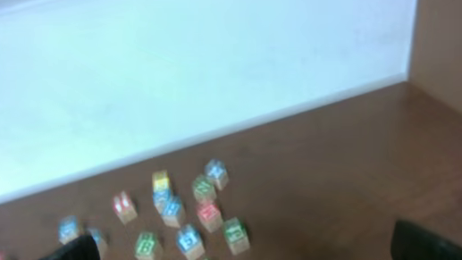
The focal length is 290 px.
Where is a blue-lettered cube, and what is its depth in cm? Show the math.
Location: (189, 242)
Endpoints: (181, 229), (199, 257)
Apparent size = sqrt((199 - 181)**2 + (257 - 229)**2) = 33 px
Physical size ~ 5.1 cm
Depth = focal length * physical size / apparent size = 290 * 5.1 / 33 = 44.8 cm
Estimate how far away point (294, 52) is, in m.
0.619
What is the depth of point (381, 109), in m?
0.661
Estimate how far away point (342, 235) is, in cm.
43.9
